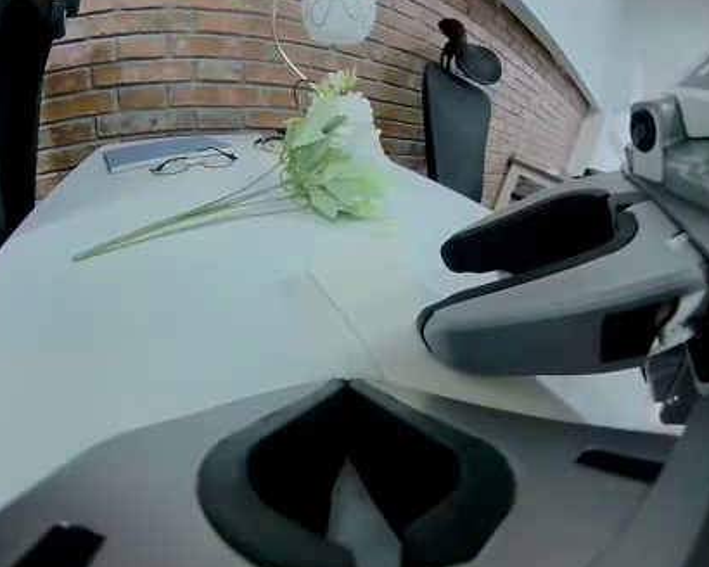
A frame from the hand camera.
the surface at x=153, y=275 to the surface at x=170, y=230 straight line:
2.4 inches
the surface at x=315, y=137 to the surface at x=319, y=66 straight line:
22.1 inches
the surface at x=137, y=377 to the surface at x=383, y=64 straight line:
36.2 inches
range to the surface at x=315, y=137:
8.7 inches
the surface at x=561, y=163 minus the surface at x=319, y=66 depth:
50.6 inches
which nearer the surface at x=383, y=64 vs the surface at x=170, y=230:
The surface at x=170, y=230
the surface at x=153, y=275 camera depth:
5.8 inches
